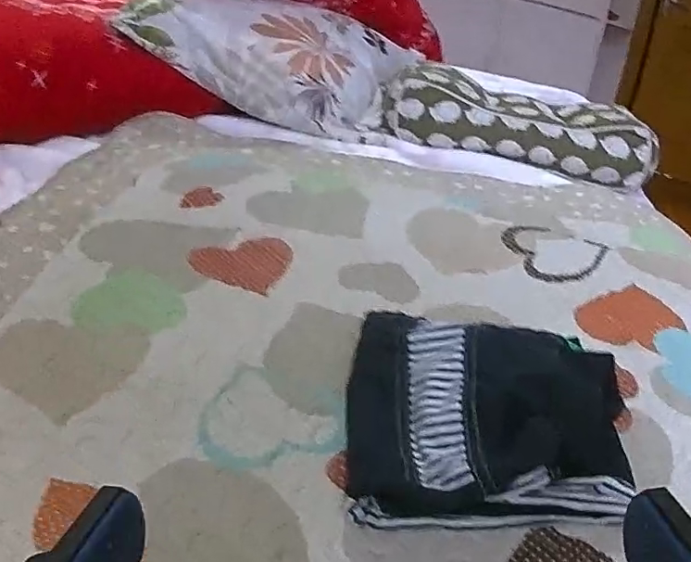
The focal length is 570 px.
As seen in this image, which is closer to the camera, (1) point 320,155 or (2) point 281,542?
(2) point 281,542

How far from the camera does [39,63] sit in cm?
66.8

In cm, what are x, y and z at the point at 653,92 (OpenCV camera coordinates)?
(158.7, -102.2, 256.2)

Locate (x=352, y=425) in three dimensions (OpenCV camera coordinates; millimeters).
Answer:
(4, 82, 319)

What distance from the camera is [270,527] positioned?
28.2 centimetres

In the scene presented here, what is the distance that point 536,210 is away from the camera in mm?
695

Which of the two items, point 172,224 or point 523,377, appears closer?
point 523,377

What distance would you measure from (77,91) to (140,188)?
0.797ft

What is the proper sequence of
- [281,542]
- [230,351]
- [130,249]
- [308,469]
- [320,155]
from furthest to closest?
[320,155], [130,249], [230,351], [308,469], [281,542]

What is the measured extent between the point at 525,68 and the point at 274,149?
1.739 m

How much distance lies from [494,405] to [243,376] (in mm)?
172

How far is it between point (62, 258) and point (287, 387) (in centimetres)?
26.5

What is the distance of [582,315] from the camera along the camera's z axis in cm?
48.3

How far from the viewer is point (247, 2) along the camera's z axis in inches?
33.02

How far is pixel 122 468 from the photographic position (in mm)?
302

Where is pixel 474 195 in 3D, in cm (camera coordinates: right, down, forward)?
(16.3, -11.0, 70.8)

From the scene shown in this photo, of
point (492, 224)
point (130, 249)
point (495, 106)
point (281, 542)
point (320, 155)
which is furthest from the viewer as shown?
point (495, 106)

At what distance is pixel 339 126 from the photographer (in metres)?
0.822

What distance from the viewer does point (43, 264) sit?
0.473 meters

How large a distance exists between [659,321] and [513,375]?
25.2 cm

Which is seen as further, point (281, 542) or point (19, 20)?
point (19, 20)

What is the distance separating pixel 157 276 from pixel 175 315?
0.061 metres

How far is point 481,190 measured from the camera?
2.369 feet
